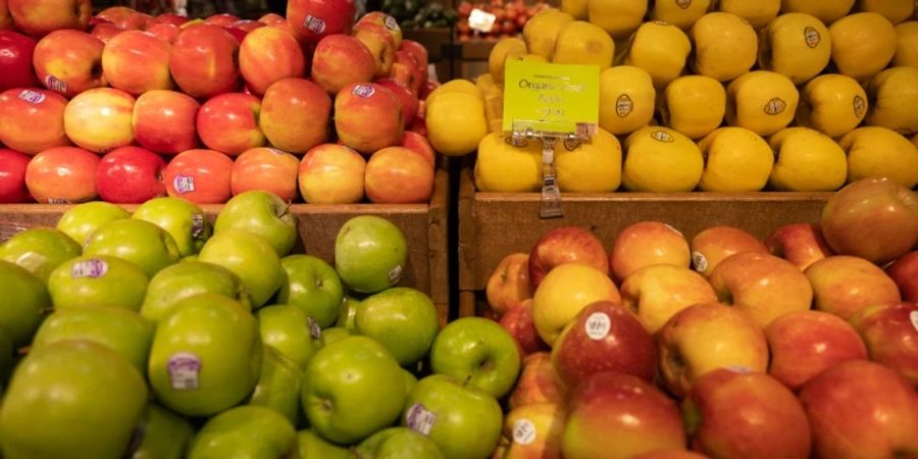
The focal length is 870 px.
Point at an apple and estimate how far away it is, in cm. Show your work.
Location: (62, 175)
Edge pixels: (26, 180), (95, 171)
Size in pixels = √((95 − 26)² + (180 − 171)²) = 70 px
Actual size ≈ 7.4 cm
Distance from the camera = focal length × actual size ÷ size in pixels = 870 × 7.4 ÷ 70 = 92.0 cm
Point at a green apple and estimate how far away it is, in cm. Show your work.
Location: (205, 355)
Edge pixels: (177, 412), (231, 300)
Size in pixels = √((231 − 177)² + (412 − 300)²) = 124 px
Actual size ≈ 8.3 cm
Distance from the camera = focal length × actual size ÷ size in pixels = 870 × 8.3 ÷ 124 = 58.2 cm
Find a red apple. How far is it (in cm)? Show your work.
Location: (810, 346)
Edge pixels: (771, 354), (860, 337)
Size in pixels = √((860 − 771)² + (354 − 337)²) = 91 px
Actual size ≈ 6.6 cm
Distance from the camera = focal length × actual size ÷ size in pixels = 870 × 6.6 ÷ 91 = 63.1 cm
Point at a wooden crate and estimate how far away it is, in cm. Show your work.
Location: (605, 219)
Edge pixels: (461, 238), (828, 195)
Size in pixels = √((828 − 461)² + (238 − 195)²) = 370 px
Actual size ≈ 37.6 cm
Distance from the camera = focal length × actual size ÷ size in pixels = 870 × 37.6 ÷ 370 = 88.4 cm
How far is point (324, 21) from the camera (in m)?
0.954
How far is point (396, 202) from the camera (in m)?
0.888
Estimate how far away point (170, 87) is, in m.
0.966
